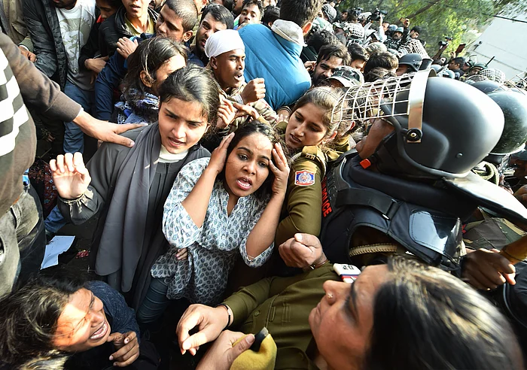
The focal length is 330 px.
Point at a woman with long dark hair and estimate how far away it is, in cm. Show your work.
Location: (138, 181)
Edges: (92, 267), (199, 68)
Apparent span = sqrt((199 - 92)^2 + (267 - 68)^2) = 226 px
Actual span ≈ 82.0 cm
Depth = focal length * actual span / apparent span = 330 * 82.0 / 226 = 119.7 cm
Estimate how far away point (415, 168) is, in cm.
102.1
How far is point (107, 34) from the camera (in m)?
1.760
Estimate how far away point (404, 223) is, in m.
0.984
